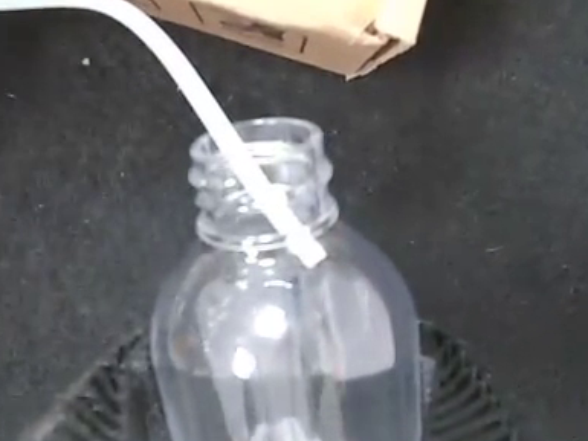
The vector from the surface at (66, 208) to the surface at (553, 237) has a length of 123 mm.
distance from the surface at (93, 107) to the surface at (121, 334) is roughly 57 mm
In camera coordinates, the surface at (471, 194) has a depth of 176 mm.
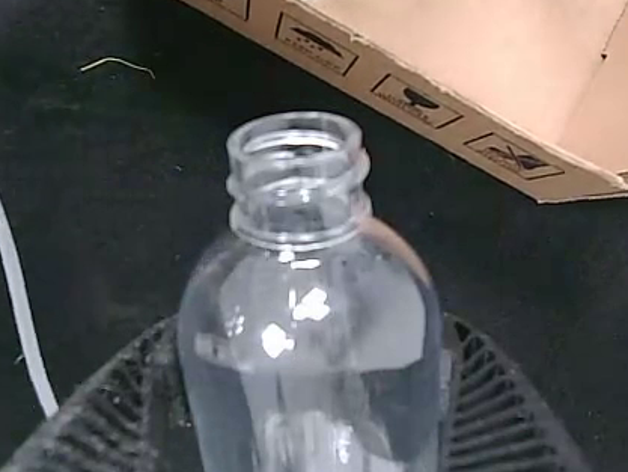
The vector from the cardboard box seen at (420, 95) to the surface at (425, 101) has a length of 5 mm.
distance from the surface at (130, 3) to the surface at (335, 386) is roughly 154 mm
In camera coordinates, the cardboard box seen at (420, 95) has a depth of 183 mm.
